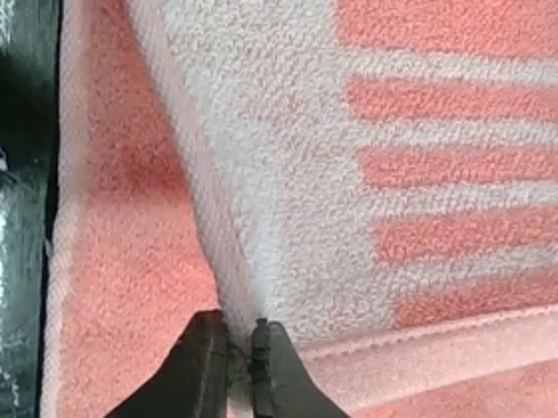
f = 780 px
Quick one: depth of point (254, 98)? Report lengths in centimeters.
16.1 cm
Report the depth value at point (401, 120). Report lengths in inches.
7.4 in
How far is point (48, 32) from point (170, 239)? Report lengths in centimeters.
5.8 cm
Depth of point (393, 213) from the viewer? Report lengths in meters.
0.181 m
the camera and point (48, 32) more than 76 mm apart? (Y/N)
Y
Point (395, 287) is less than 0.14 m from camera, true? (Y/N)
N
